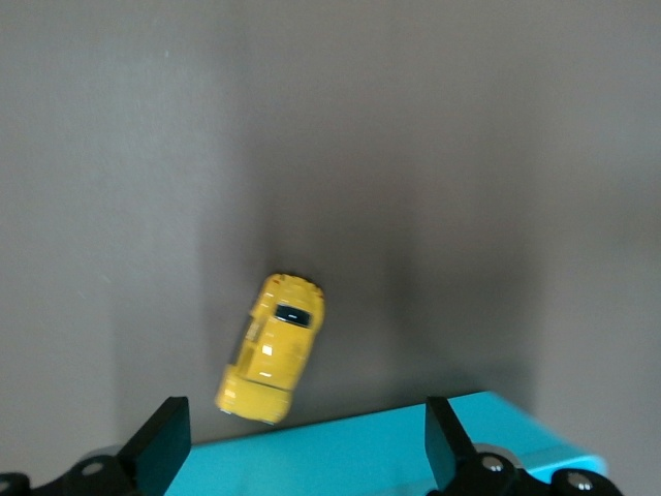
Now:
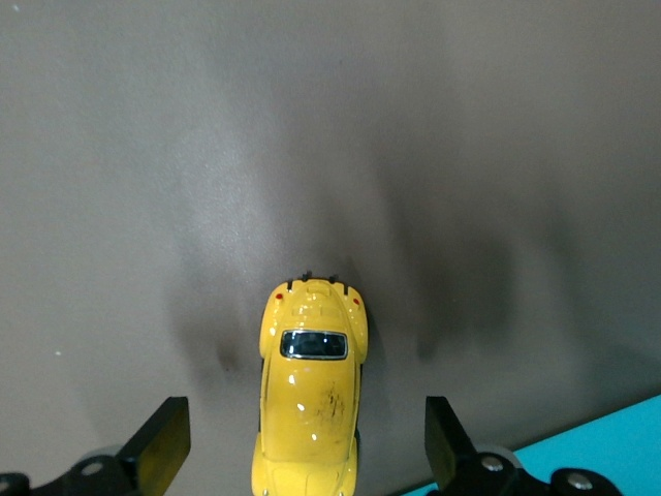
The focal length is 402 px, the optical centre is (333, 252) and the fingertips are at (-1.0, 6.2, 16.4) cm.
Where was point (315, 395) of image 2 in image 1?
[288, 345]
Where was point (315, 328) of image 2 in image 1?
[295, 306]
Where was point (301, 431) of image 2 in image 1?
[272, 364]
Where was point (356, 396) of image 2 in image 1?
[311, 349]
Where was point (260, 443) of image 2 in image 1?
[233, 369]
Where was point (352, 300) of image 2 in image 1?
[319, 295]
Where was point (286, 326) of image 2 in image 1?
[278, 300]
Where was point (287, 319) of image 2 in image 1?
[280, 296]
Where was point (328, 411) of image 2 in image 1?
[292, 356]
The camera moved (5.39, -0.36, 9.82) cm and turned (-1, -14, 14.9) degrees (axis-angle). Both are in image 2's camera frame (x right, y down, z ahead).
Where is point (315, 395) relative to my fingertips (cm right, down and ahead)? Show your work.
Match in image 1: (288, 345)
Lens distortion: small
Without the rotation = (288, 345) rotated by (1, 14, -14.9) degrees = (410, 334)
Parallax in x = 410 − 315 = 95 px
Pixels from centre = 410 − 333 = 77 px
Depth = (focal length × move right − pixels from centre × move ahead) / parallax = (402 × 5.39 − 77 × 9.82) / 95 = (2166.78 − 756.14) / 95 = 1410.64 / 95 = 14.8 cm
Right of the camera = (x − centre x) × depth / focal length = (315 − 333) × 14.8 / 402 = -0.7 cm
Down from the camera = (y − centre y) × depth / focal length = (395 − 252) × 14.8 / 402 = 5.3 cm
From the fingertips = (right, down, depth) − fingertips = (-0.7, 5.3, 14.8) − (-1.0, 6.2, 16.4) = (0.3, -0.9, -1.6) cm
Between the fingers? maybe
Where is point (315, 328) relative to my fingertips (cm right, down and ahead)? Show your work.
Match in image 1: (295, 306)
Lens distortion: small
Without the rotation = (295, 306) rotated by (1, 14, -14.9) degrees = (407, 295)
Parallax in x = 407 − 315 = 92 px
Pixels from centre = 407 − 333 = 74 px
Depth = (focal length × move right − pixels from centre × move ahead) / parallax = (402 × 5.39 − 74 × 9.82) / 92 = (2166.78 − 726.68) / 92 = 1440.1 / 92 = 15.7 cm
Right of the camera = (x − centre x) × depth / focal length = (315 − 333) × 15.7 / 402 = -0.7 cm
Down from the camera = (y − centre y) × depth / focal length = (328 − 252) × 15.7 / 402 = 3.0 cm
From the fingertips = (right, down, depth) − fingertips = (-0.7, 3.0, 15.7) − (-1.0, 6.2, 16.4) = (0.3, -3.2, -0.7) cm
Between the fingers? no
